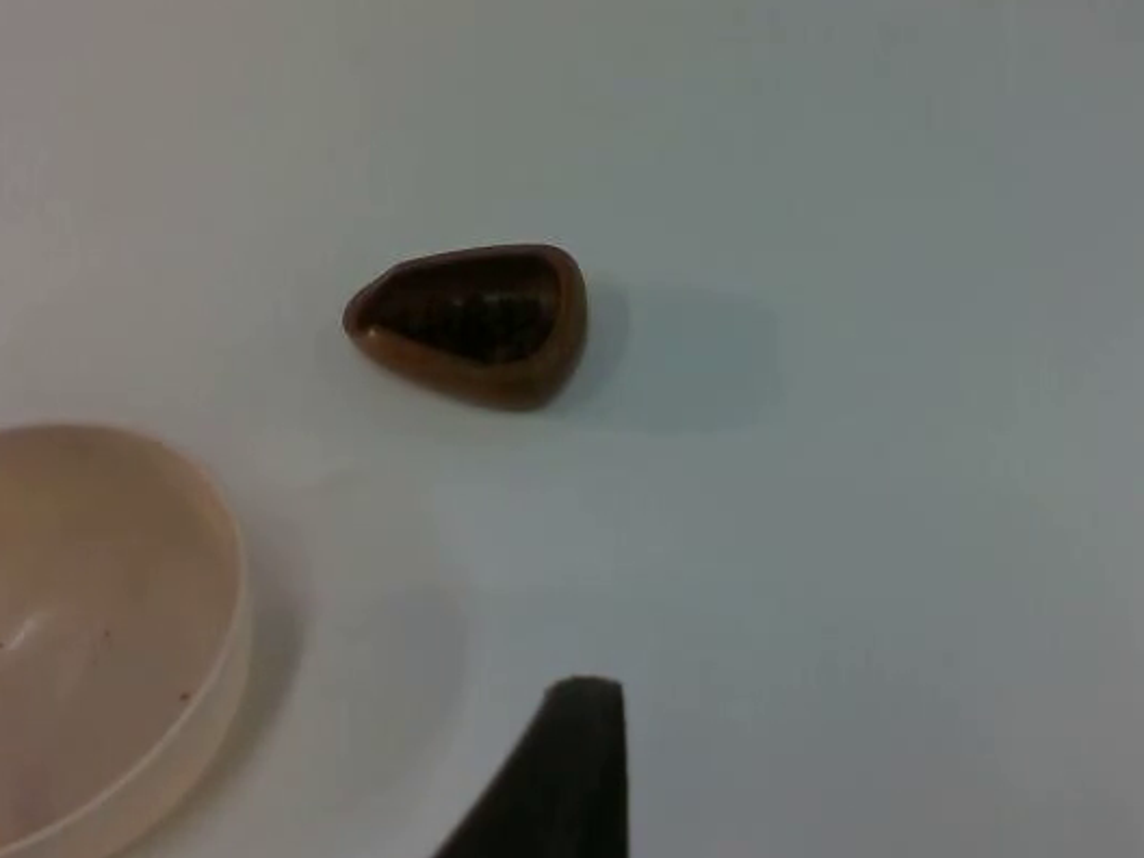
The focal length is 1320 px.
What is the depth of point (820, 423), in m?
0.497
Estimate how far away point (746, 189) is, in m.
0.585
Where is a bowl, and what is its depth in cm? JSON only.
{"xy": [98, 633], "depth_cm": 44.7}
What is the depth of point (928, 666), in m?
0.429
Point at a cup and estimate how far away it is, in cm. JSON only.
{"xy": [471, 321], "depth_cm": 51.8}
